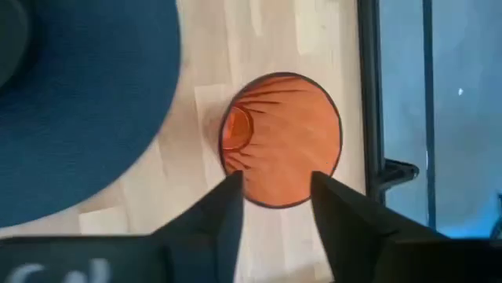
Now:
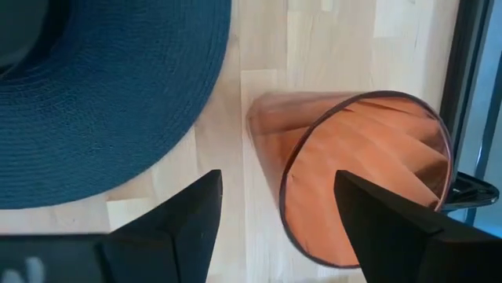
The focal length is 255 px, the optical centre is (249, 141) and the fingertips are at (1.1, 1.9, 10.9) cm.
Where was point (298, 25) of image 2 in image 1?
[237, 49]
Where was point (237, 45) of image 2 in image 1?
[189, 67]
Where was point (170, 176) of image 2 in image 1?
[140, 185]
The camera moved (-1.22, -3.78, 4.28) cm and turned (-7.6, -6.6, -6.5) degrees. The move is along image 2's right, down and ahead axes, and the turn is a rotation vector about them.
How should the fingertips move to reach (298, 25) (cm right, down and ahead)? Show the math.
In image 1: (237, 49)
Lens distortion: small
With the camera's turn undone = (237, 49) rotated by (7.6, 6.6, 6.5) degrees = (280, 9)
Disparity in x = 280 - 298 = -18 px
Pixels from centre = 280 - 249 = 31 px
Depth = (focal length * move right - pixels from centre * move ahead) / disparity = (255 * (-1.22) - 31 * 4.28) / (-18) = (-311.1 - 132.68) / (-18) = -443.78 / (-18) = 24.7 cm
Right of the camera = (x - centre x) * depth / focal length = (298 - 249) * 24.7 / 255 = 4.7 cm
Down from the camera = (y - centre y) * depth / focal length = (25 - 141) * 24.7 / 255 = -11.2 cm
From the fingertips = (right, down, depth) - fingertips = (4.7, -11.2, 24.7) - (1.1, 1.9, 10.9) = (3.6, -13.1, 13.8) cm
Between the fingers? no
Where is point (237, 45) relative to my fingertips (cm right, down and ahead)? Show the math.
In image 1: (189, 67)
Lens distortion: small
With the camera's turn undone = (189, 67) rotated by (7.6, 6.6, 6.5) degrees = (228, 25)
Disparity in y = 25 - 45 = -20 px
Pixels from centre = 25 - 141 = -116 px
Depth = (focal length * move down - pixels from centre * move ahead) / disparity = (255 * (-3.78) - (-116) * 4.28) / (-20) = (-963.9 - (-496.48)) / (-20) = -467.42 / (-20) = 23.4 cm
Right of the camera = (x - centre x) * depth / focal length = (237 - 249) * 23.4 / 255 = -1.1 cm
Down from the camera = (y - centre y) * depth / focal length = (45 - 141) * 23.4 / 255 = -8.8 cm
From the fingertips = (right, down, depth) - fingertips = (-1.1, -8.8, 23.4) - (1.1, 1.9, 10.9) = (-2.2, -10.7, 12.5) cm
Between the fingers? no
